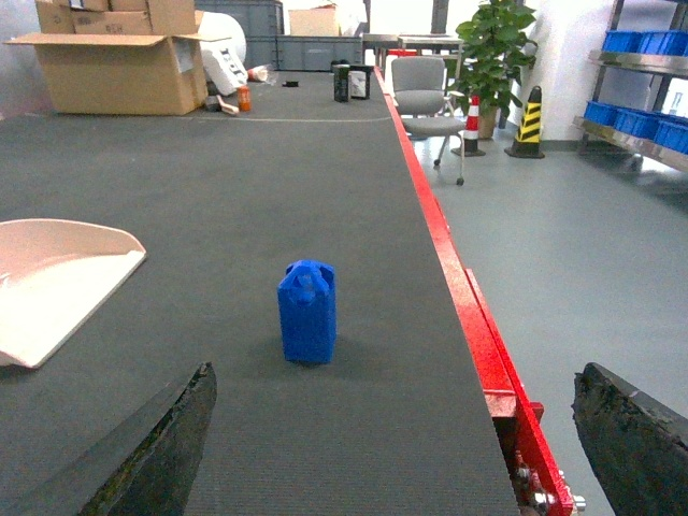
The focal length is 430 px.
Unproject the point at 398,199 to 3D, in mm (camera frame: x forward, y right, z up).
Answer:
(812, 90, 128)

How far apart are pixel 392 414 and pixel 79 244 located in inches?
19.25

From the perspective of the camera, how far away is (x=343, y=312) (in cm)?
48.4

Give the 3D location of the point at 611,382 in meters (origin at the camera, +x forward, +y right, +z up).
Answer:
(0.090, 0.055, -0.024)

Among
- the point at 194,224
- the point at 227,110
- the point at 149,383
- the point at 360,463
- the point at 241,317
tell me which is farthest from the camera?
the point at 227,110

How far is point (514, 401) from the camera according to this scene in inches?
14.57

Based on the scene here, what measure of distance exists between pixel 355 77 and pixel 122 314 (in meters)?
1.570

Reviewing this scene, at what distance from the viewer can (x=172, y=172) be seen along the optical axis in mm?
947

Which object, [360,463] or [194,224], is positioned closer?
[360,463]

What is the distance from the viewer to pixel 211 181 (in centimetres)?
90.0

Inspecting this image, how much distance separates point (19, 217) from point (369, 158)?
0.707 m

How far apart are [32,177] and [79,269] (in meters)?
0.512

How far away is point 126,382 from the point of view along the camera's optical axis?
1.283 ft

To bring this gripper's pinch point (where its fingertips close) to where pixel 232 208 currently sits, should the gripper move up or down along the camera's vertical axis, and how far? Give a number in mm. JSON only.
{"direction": "up", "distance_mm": 129}

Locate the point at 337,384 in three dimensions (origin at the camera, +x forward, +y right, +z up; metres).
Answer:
(0.386, -0.012, -0.105)

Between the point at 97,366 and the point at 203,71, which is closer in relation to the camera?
the point at 97,366

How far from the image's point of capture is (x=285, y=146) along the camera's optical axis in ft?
3.699

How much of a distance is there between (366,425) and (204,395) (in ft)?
0.916

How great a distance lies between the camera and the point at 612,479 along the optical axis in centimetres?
8.5

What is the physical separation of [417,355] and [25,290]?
469mm

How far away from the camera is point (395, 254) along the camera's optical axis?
61.6 centimetres

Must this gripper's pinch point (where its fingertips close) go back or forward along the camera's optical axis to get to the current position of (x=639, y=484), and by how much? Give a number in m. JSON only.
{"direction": "back", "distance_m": 0.024}

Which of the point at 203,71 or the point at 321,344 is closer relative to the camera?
the point at 321,344

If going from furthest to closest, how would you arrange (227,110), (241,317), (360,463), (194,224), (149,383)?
(227,110), (194,224), (241,317), (149,383), (360,463)

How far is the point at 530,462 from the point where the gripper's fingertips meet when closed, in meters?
0.278

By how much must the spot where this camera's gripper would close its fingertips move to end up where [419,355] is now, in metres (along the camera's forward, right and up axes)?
(0.318, 0.058, -0.063)

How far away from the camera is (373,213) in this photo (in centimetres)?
75.3
